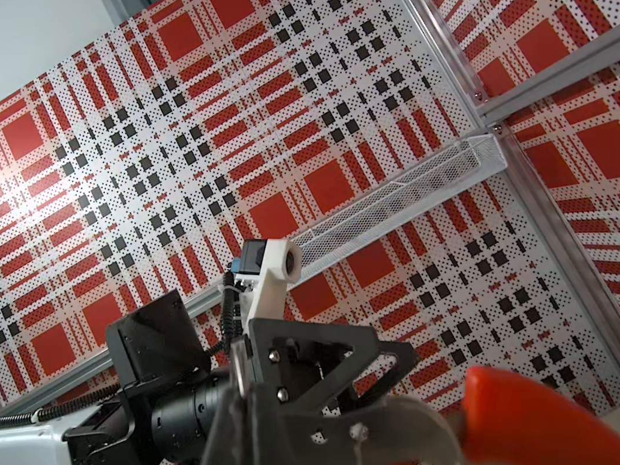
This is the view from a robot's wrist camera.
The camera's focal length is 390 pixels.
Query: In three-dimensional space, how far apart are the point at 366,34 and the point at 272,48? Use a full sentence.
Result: The Euclidean distance from the point at 366,34 to the point at 272,48 measures 6.9 inches.
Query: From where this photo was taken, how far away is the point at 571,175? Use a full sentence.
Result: The camera is separated from the point at 571,175 by 25.6 inches.
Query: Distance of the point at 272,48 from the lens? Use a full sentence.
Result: Relative to the camera, the point at 272,48 sits at a depth of 28.0 inches.
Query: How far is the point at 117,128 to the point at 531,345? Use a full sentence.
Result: The point at 531,345 lies at a distance from the point at 117,128 of about 32.2 inches.
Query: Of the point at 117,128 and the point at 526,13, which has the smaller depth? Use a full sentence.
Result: Comparing the point at 117,128 with the point at 526,13, the nearer to the camera is the point at 526,13.
